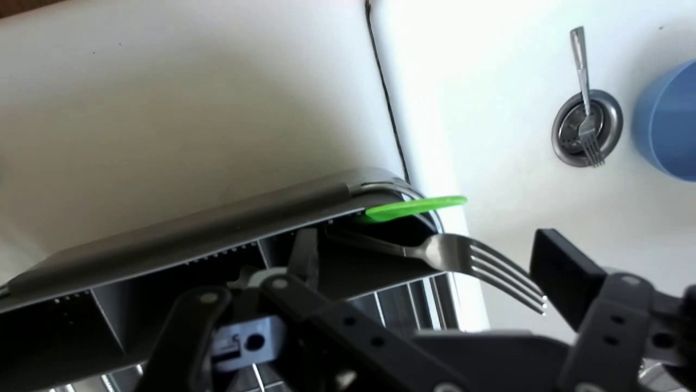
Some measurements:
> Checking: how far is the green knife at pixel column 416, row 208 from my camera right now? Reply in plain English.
From the viewpoint of this photo, the green knife at pixel column 416, row 208 is 20.6 cm away.
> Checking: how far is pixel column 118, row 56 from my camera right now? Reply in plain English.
From the viewpoint of this photo, pixel column 118, row 56 is 32.9 cm away.
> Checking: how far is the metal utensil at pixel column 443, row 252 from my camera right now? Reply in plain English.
From the viewpoint of this photo, the metal utensil at pixel column 443, row 252 is 22.4 cm away.
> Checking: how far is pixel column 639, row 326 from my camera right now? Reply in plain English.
From the viewpoint of this photo, pixel column 639, row 326 is 8.9 cm away.
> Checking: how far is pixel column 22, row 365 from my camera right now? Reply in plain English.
From the viewpoint of this photo, pixel column 22, row 365 is 24.9 cm away.
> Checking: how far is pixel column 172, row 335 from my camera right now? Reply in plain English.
From the viewpoint of this photo, pixel column 172, row 335 is 9.3 cm away.
